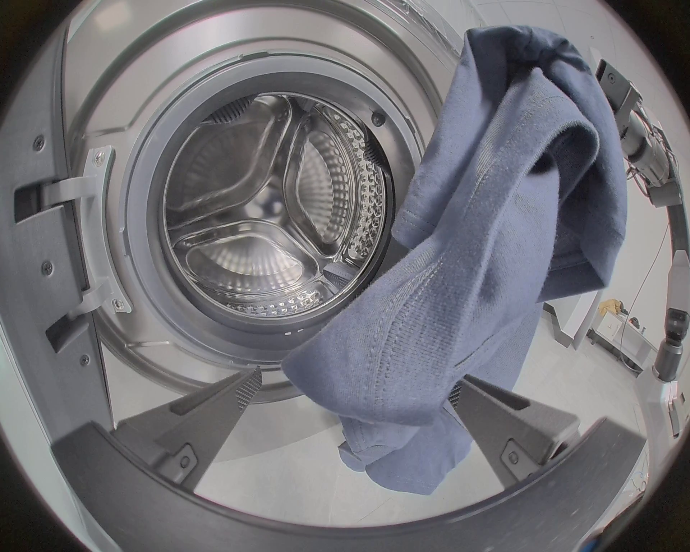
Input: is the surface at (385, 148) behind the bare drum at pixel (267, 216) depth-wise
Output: No.
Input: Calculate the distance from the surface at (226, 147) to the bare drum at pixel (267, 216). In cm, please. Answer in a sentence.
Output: The distance separating the surface at (226, 147) and the bare drum at pixel (267, 216) is roughly 17.8 cm.
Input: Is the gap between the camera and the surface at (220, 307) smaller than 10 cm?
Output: No.
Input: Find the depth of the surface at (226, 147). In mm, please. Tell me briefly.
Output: The surface at (226, 147) is at a depth of 304 mm.
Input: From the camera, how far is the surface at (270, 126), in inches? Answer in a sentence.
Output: The camera sees the surface at (270, 126) at a depth of 12.8 in.
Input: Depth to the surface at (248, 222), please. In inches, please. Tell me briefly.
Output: The surface at (248, 222) is at a depth of 14.9 in.
